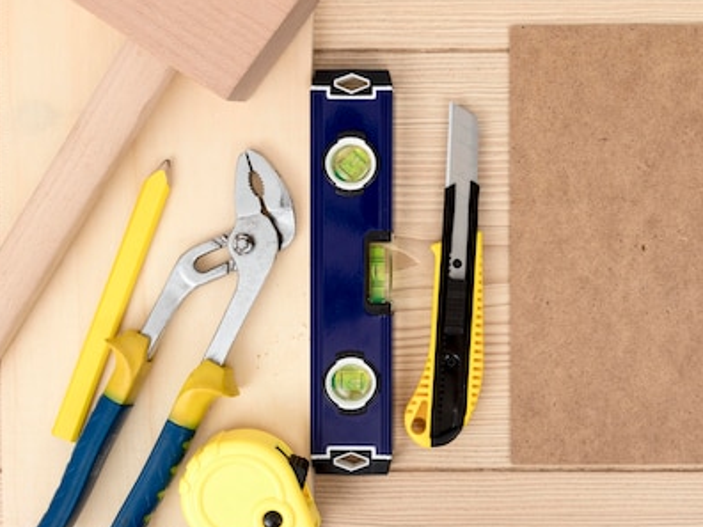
estimated depth of the brown cardboard sheet at x=687, y=243 (cm) ... 84
the spirit level at x=350, y=272 distance to camera (cm) ... 83
the surface at x=118, y=4 → the utility knife at x=453, y=298 length (cm) ... 25
the blue rubber grip at x=77, y=478 distance to camera (cm) ... 80
the surface at x=297, y=440 depth (cm) ... 83
camera depth of the utility knife at x=453, y=298 (cm) ... 83
depth to the yellow pencil at x=112, y=302 (cm) ... 82
